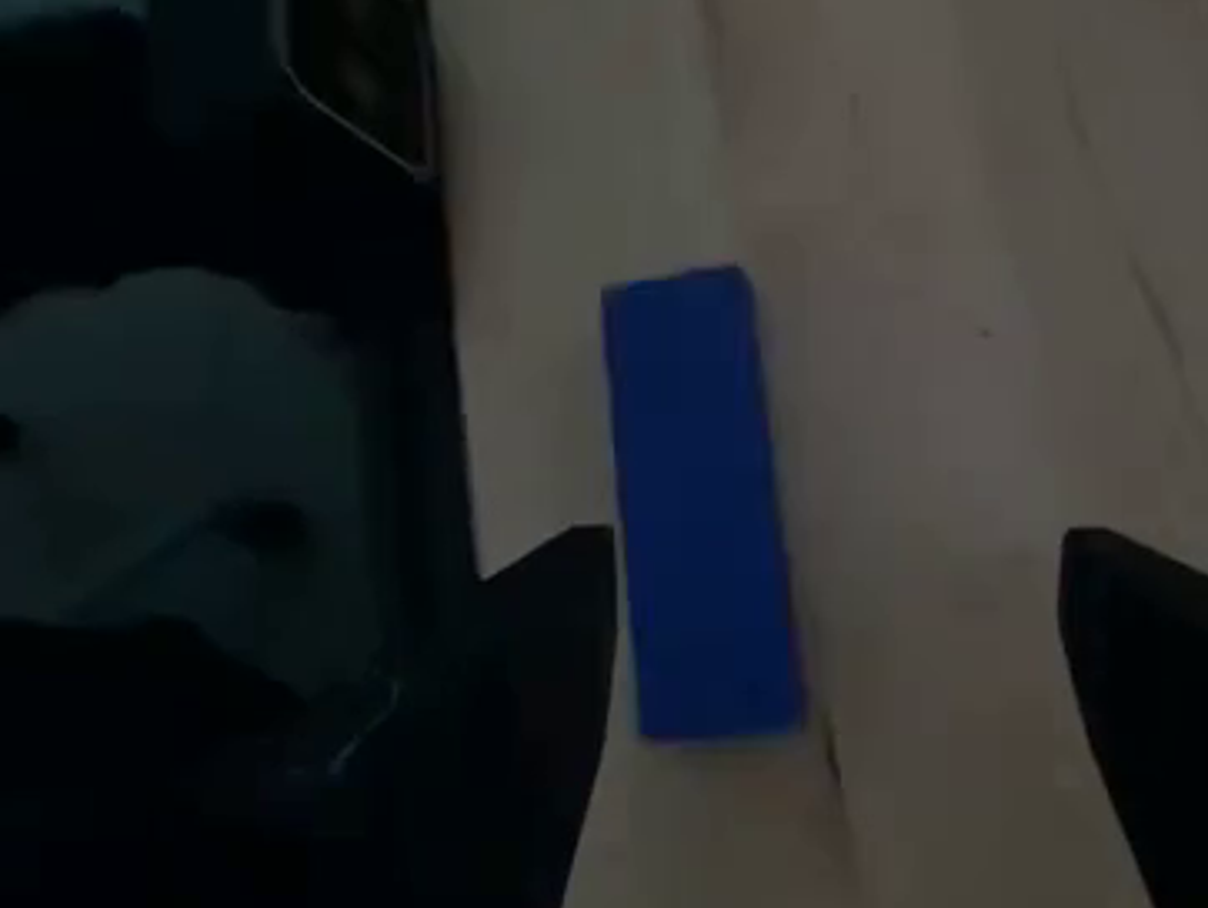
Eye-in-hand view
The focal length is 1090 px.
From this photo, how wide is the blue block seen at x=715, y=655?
24 millimetres
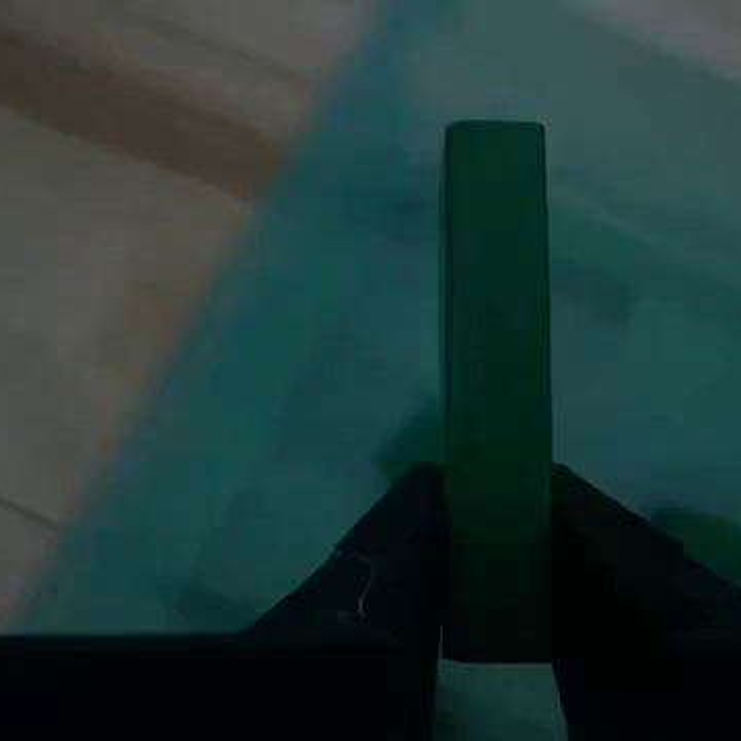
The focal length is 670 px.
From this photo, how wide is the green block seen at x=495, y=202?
13 millimetres
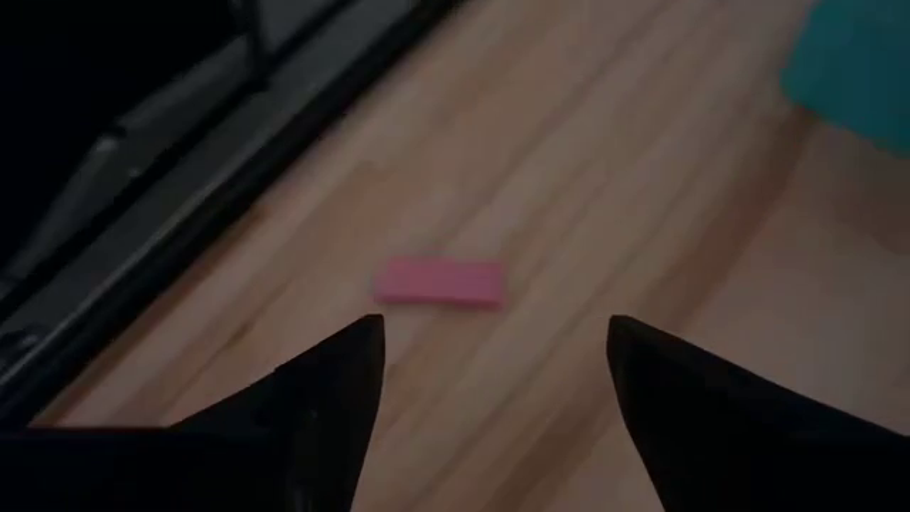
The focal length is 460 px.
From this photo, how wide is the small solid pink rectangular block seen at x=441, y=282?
27 millimetres
